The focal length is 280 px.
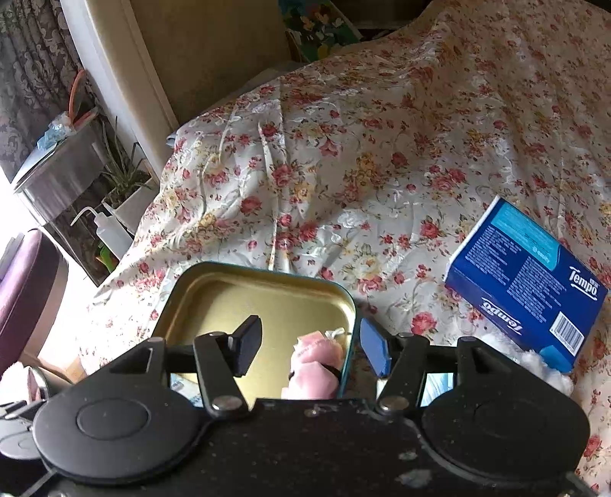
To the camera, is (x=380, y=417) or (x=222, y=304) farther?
(x=222, y=304)

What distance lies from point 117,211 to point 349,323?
1.764 feet

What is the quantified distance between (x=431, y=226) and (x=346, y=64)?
0.37m

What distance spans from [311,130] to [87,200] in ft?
2.35

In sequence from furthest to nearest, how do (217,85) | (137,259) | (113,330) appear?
(217,85)
(137,259)
(113,330)

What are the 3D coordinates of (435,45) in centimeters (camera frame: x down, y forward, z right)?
(-41.3, 42.4, 24.5)

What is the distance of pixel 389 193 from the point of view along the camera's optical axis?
35.0 centimetres

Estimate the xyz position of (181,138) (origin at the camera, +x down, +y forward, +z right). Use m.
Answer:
(-0.168, 0.370, -0.195)

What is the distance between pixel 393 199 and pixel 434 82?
27.3 cm

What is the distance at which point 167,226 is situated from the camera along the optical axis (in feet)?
1.24

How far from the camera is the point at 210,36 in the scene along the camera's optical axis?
401 millimetres

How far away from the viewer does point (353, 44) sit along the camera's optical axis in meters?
0.54

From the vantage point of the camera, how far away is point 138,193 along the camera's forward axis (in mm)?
525

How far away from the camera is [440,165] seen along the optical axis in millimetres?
359

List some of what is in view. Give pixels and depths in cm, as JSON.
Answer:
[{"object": "gold tin tray", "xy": [267, 294], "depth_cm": 31.0}, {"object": "blue Tempo tissue box", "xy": [527, 282], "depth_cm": 19.4}]

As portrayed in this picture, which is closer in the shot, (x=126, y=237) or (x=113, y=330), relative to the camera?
(x=113, y=330)

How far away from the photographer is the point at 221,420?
5.0 centimetres

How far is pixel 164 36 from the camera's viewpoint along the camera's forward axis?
33.4 centimetres
